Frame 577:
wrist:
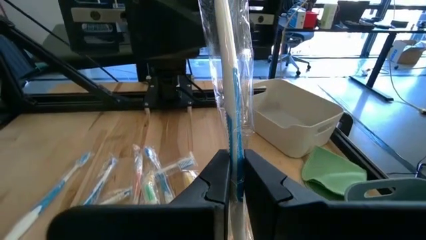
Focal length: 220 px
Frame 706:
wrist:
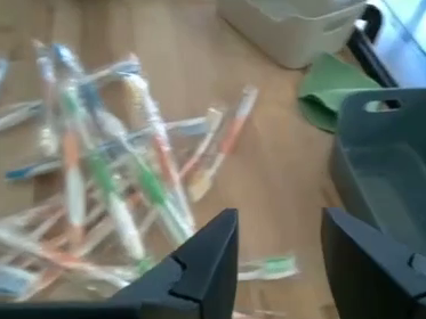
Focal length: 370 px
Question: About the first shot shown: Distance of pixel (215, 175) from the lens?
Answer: 7 centimeters

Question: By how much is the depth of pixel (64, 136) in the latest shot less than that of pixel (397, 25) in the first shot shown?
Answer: 197 centimeters

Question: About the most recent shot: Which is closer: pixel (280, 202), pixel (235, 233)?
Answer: pixel (235, 233)

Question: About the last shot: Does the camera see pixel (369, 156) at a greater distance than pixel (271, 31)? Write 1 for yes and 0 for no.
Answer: 0

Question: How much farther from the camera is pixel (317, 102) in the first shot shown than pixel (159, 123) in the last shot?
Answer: 12 centimeters

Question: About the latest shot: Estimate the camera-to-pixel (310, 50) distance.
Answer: 47 centimeters

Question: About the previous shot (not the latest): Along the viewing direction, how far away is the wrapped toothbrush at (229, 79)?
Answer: 10 centimeters

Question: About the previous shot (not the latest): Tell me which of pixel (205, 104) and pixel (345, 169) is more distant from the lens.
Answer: pixel (205, 104)

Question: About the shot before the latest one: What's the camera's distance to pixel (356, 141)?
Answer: 188 centimeters

